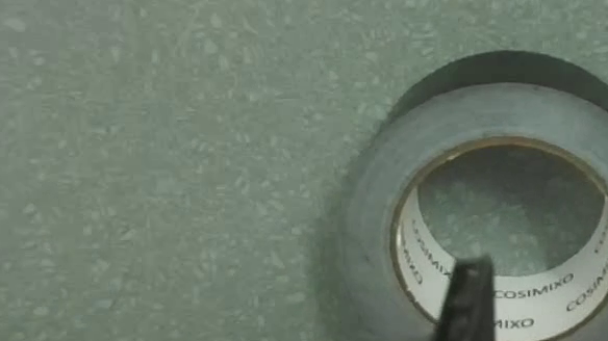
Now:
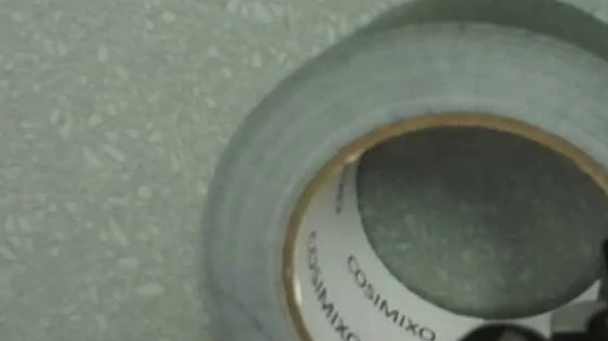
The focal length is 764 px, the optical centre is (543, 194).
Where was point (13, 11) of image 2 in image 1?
[217, 115]
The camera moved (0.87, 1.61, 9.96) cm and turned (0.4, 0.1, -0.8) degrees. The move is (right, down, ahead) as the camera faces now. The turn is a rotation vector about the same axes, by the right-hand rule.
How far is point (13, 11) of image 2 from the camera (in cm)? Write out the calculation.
Match in image 1: (217, 115)
Lens distortion: small
With the camera's turn undone = (217, 115) rotated by (-0.4, -0.1, 0.8) degrees = (217, 116)
Disparity in x = 217 - 13 = 204 px
Pixels from centre = 217 - 543 = -326 px
Depth = (focal length * move right - pixels from centre * move ahead) / disparity = (764 * 0.87 - (-326) * 9.96) / 204 = (664.68 - (-3246.96)) / 204 = 3911.64 / 204 = 19.2 cm
